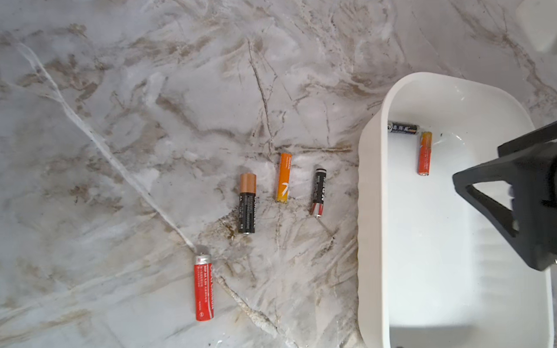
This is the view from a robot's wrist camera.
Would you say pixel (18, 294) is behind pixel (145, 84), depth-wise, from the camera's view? No
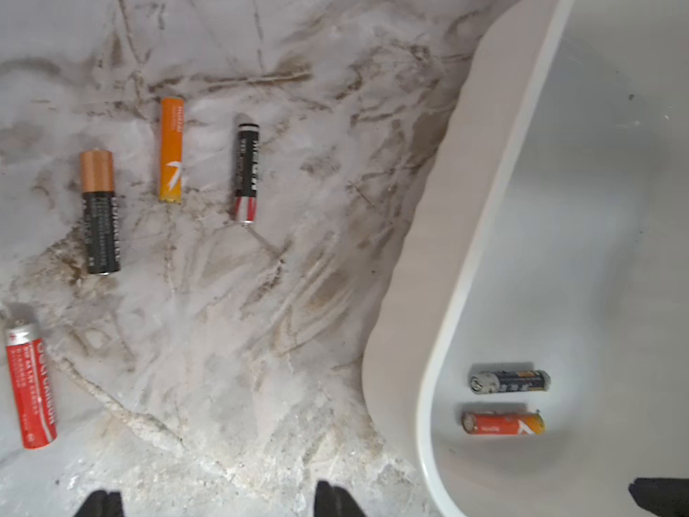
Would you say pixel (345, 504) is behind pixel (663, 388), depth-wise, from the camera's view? No
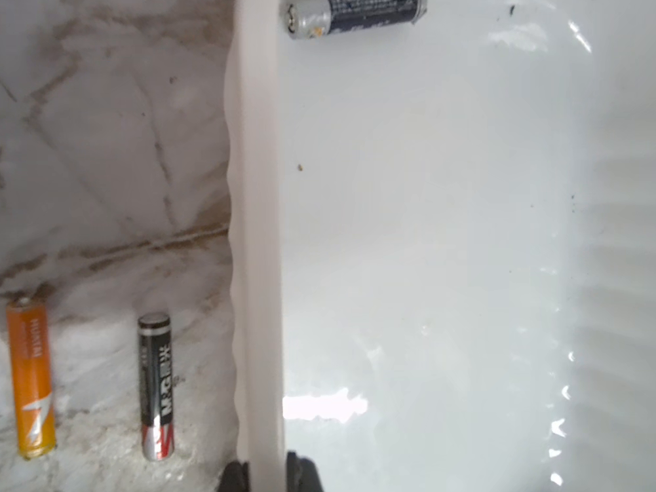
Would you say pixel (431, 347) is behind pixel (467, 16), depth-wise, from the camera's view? Yes
